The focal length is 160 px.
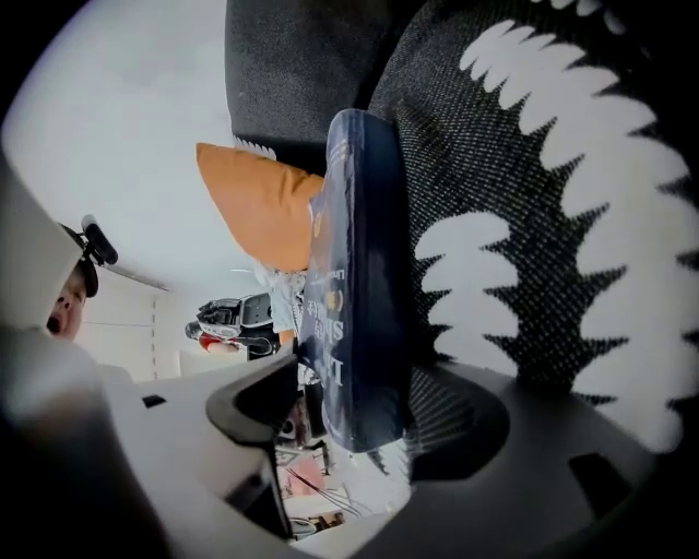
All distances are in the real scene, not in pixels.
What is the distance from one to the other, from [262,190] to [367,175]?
29.8cm

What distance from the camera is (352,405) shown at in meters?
0.065

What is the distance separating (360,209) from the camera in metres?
0.073

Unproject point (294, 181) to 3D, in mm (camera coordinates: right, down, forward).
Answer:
(-106, -176, 274)

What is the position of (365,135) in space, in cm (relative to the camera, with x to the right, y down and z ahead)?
(0.8, -7.7, 7.5)

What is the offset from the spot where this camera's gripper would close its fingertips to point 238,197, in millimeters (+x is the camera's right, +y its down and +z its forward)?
(-233, -222, 185)

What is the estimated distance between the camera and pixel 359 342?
0.068 m

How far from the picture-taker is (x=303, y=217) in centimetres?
30.9

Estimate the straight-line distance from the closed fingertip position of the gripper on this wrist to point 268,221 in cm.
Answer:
33.4

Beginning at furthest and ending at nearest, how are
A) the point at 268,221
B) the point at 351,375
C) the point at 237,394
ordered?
the point at 268,221, the point at 351,375, the point at 237,394

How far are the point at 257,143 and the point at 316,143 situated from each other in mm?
136

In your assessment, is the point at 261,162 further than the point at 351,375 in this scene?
Yes

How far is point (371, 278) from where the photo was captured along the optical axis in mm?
72

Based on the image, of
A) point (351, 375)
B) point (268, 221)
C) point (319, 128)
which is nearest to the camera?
point (351, 375)

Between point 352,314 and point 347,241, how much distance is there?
0.106 feet

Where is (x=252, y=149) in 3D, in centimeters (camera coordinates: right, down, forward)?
(-22.4, -29.0, 28.6)

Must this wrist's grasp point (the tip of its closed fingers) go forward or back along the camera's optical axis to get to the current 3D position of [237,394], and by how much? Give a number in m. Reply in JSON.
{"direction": "back", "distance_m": 0.064}

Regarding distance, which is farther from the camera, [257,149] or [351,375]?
[257,149]

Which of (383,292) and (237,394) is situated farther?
(383,292)

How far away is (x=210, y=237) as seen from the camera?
28.00 inches

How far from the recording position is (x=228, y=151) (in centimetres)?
26.0

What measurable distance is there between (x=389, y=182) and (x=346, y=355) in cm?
8.6

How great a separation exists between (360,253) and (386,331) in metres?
0.037

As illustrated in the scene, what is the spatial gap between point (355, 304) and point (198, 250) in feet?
3.935

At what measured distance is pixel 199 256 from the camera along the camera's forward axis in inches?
33.44

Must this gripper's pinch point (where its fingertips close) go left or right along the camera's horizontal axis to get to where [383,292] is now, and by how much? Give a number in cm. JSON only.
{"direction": "right", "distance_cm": 2.2}

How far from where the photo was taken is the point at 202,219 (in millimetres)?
575
